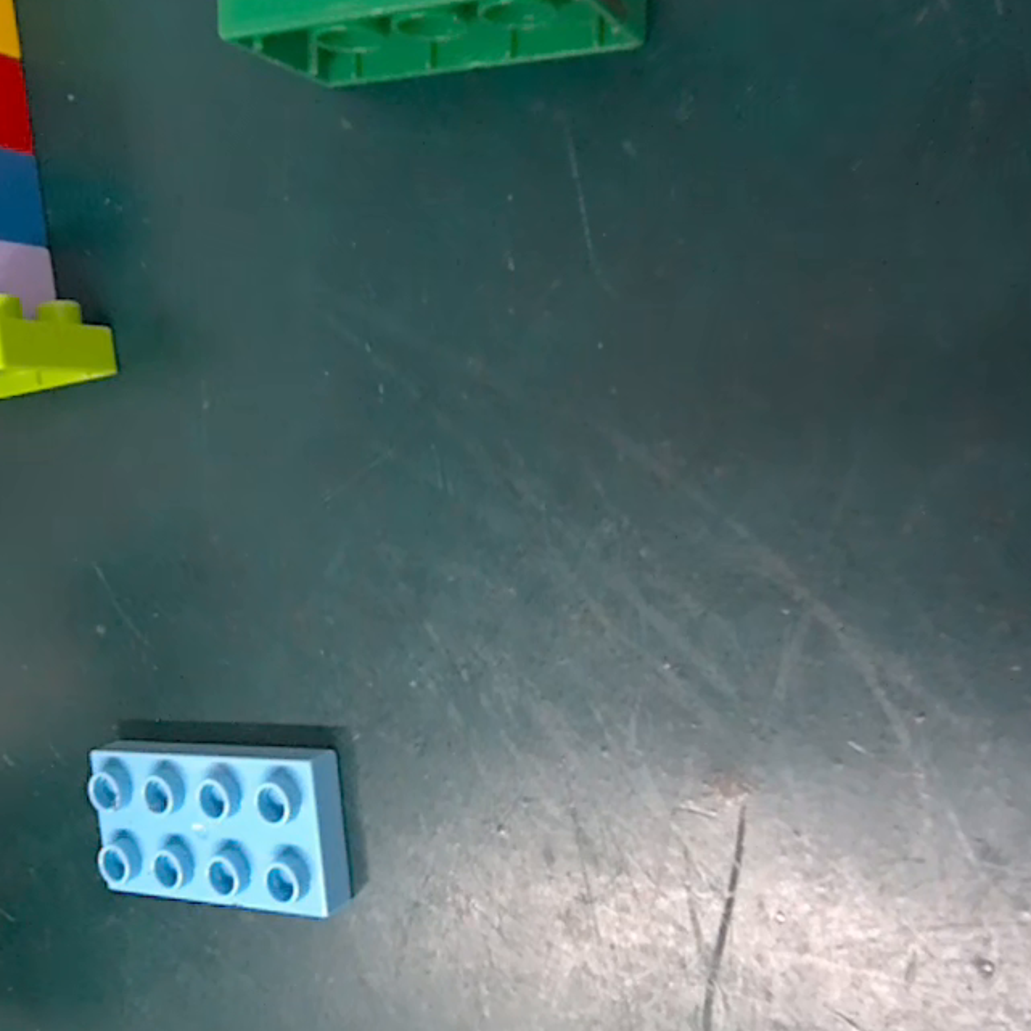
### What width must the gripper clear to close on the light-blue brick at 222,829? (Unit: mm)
32 millimetres

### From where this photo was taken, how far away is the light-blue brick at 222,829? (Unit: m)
0.235 metres

